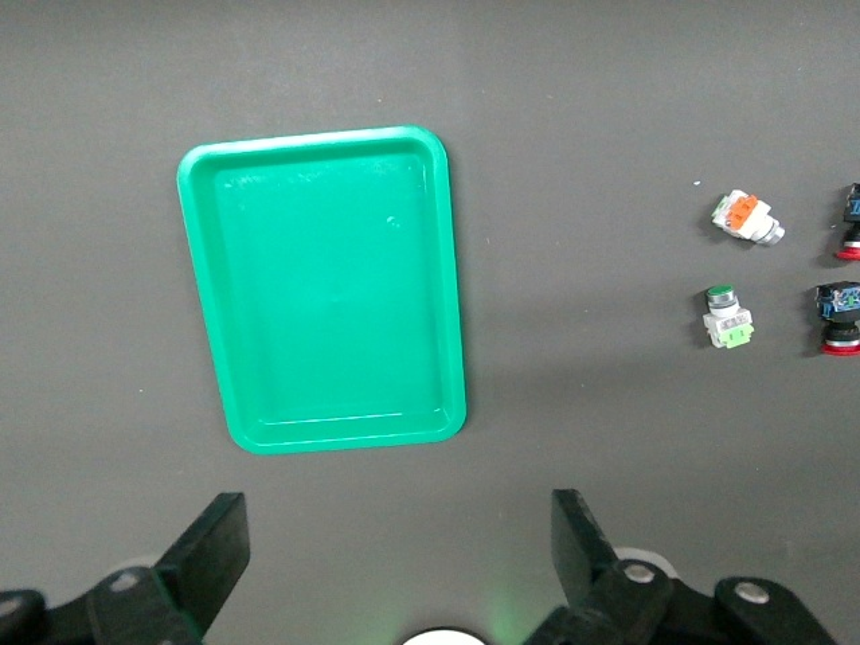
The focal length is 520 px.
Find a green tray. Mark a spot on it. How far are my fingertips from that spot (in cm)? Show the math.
Where the fingertips would meet: pixel (401, 525), depth ≈ 16.4 cm
Green tray: pixel (320, 234), depth ≈ 54.3 cm
Ahead = object depth - fingertip depth = 54.3 - 16.4 = 37.9 cm
Right of the fingertips ≈ -10.8 cm
Down from the fingertips ≈ -16.0 cm
Straight-line distance = √(ahead² + right² + down²) = √(37.9² + (-10.8)² + (-16.0)²) = 42.5 cm
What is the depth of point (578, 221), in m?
0.542
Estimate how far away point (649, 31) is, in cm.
49.3
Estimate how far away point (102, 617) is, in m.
0.094
